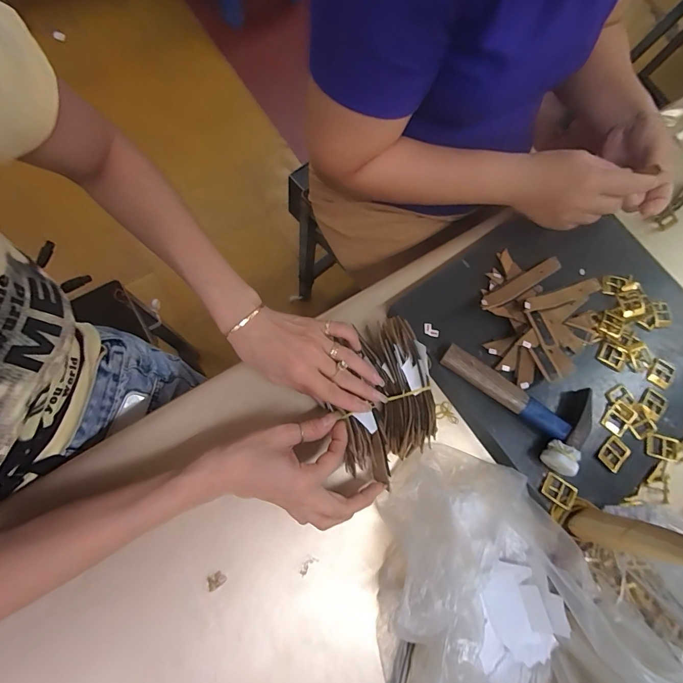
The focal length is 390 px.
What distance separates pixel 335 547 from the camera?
0.380 metres

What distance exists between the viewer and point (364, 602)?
1.205 ft

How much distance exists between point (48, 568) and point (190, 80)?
151.3 cm

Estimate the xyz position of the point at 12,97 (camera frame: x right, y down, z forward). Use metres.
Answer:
(-0.194, -0.144, 0.229)

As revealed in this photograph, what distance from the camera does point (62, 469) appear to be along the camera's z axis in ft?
1.222

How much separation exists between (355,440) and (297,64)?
1.363 meters

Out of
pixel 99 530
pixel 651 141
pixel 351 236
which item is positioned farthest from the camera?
pixel 351 236

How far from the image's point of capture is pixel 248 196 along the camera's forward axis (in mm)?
1281

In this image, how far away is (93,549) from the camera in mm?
304

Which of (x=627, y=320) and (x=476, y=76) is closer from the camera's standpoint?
(x=476, y=76)

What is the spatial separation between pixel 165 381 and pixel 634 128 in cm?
63.2

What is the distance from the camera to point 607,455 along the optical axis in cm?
40.0

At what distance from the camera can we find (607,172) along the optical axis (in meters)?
0.378

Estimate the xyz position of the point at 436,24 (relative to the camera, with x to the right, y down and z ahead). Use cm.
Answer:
(7.5, -25.0, 30.6)

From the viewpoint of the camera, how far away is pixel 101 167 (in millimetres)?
362

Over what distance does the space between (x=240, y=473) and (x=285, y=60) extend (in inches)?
56.39

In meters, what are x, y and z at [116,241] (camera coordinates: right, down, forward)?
(-0.668, -0.296, 1.150)

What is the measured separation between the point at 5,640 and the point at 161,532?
0.484 ft

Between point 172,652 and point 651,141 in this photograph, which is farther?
point 651,141

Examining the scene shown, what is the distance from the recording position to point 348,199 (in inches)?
22.89

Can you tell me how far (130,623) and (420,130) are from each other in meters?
0.591

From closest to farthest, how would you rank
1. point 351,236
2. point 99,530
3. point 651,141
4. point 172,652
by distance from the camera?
1. point 99,530
2. point 172,652
3. point 651,141
4. point 351,236

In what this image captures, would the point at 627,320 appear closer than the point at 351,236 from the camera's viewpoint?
Yes
